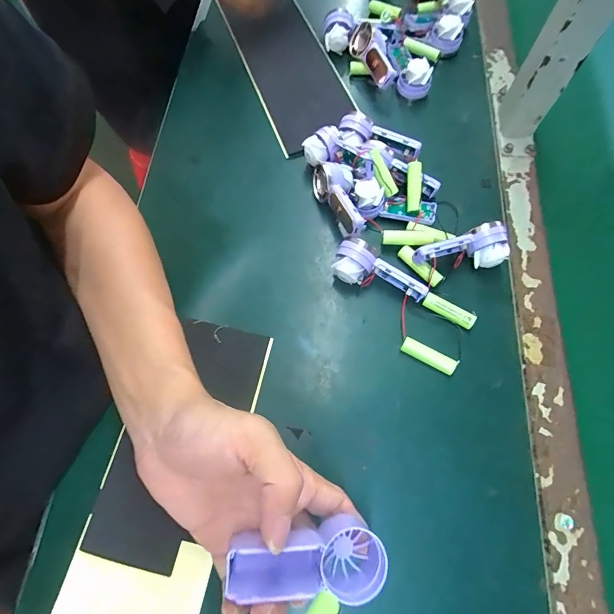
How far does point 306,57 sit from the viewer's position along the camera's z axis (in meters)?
0.540

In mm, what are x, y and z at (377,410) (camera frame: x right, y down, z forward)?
(64, 94, 338)

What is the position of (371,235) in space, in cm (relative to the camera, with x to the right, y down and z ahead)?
(6.6, -7.4, 38.4)

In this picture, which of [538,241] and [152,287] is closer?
[152,287]

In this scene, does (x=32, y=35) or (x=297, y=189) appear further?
(x=297, y=189)

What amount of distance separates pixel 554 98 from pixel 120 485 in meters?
0.564

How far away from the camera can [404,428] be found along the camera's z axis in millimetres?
331

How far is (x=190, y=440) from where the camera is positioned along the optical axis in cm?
20.3

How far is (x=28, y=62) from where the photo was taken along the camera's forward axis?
0.796ft

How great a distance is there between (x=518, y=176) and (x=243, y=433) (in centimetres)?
41.7

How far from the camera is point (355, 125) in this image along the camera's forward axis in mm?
418

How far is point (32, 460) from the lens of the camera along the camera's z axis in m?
0.293

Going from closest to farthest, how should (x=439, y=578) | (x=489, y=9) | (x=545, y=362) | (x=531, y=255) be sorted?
(x=439, y=578), (x=545, y=362), (x=531, y=255), (x=489, y=9)

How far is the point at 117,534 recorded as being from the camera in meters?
0.295

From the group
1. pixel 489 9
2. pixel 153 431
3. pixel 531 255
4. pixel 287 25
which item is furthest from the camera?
pixel 489 9

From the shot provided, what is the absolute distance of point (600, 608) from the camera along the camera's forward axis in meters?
0.278

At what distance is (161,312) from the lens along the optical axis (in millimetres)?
278

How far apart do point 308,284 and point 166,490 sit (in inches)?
8.78

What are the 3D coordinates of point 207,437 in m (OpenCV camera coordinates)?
(-0.053, 0.070, 0.199)

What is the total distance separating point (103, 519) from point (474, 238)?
40.7 cm

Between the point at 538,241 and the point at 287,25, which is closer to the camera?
the point at 538,241

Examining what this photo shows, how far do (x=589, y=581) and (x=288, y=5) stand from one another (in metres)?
0.772

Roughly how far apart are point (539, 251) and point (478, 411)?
0.187 m
